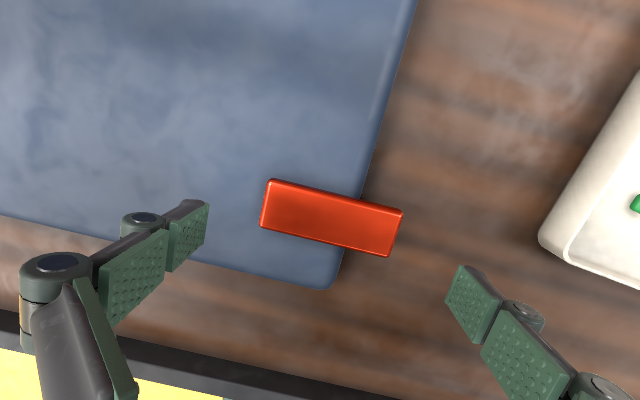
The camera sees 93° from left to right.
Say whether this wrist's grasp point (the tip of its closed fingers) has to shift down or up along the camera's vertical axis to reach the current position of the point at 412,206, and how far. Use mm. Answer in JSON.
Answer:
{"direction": "up", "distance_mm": 24}

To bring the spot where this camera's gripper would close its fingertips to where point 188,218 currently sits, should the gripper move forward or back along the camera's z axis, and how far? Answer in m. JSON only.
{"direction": "back", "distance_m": 0.029}

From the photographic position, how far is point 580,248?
0.832 feet

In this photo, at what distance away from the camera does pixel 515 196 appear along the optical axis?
0.247 m

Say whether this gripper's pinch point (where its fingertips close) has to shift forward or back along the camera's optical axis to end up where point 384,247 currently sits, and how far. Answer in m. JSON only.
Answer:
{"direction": "forward", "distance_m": 0.053}

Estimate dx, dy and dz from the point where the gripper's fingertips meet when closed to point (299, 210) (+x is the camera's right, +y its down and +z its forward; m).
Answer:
(-0.020, -0.022, 0.047)

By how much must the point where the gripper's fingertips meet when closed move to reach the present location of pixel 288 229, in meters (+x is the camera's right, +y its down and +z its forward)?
(-0.029, -0.008, 0.051)

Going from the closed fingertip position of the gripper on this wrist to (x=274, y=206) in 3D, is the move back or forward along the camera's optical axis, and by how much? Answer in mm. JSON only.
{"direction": "forward", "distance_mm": 47}

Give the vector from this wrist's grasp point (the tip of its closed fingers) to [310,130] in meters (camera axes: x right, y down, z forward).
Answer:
(-0.013, -0.078, 0.044)

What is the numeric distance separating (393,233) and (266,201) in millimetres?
93

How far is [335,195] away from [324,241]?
0.035 meters

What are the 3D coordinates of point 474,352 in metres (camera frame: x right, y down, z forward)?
(0.147, 0.145, 0.290)

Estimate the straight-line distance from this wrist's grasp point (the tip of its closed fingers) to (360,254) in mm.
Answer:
104

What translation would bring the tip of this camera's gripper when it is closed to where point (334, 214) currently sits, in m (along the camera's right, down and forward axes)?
(0.004, -0.019, 0.047)

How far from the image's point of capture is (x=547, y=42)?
0.710ft

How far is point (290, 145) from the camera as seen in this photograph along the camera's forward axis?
0.704ft

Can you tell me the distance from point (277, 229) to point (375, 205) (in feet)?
0.237

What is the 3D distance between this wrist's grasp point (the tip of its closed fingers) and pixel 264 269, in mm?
93

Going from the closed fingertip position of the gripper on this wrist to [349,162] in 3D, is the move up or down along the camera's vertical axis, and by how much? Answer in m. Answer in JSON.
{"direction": "up", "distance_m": 0.056}

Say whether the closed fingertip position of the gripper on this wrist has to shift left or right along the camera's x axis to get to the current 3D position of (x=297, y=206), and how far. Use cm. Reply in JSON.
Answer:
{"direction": "left", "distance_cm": 2.2}
